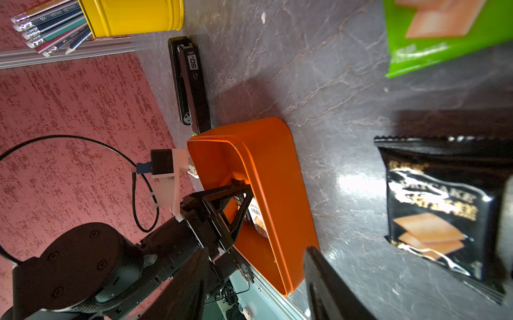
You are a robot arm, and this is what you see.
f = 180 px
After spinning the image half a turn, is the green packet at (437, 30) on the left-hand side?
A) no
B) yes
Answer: B)
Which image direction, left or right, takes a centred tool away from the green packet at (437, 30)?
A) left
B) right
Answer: A)
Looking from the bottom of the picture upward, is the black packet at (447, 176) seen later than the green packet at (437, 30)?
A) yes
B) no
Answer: B)
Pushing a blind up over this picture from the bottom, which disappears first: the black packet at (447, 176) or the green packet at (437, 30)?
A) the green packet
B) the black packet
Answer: B)
